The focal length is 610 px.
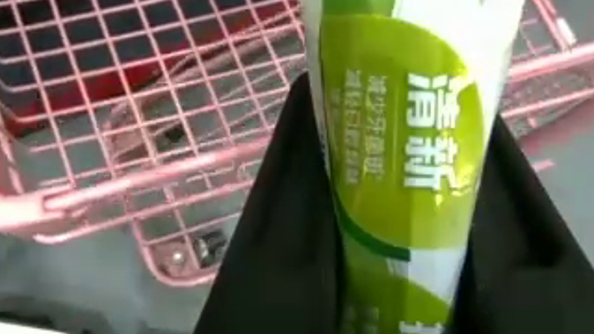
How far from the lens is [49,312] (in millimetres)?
960

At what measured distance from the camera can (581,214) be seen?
1.04 m

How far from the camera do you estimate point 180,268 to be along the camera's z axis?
906 millimetres

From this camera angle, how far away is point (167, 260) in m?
0.92

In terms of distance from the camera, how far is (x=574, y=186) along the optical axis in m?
1.06

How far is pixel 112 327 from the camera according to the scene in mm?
972

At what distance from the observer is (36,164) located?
3.271 ft
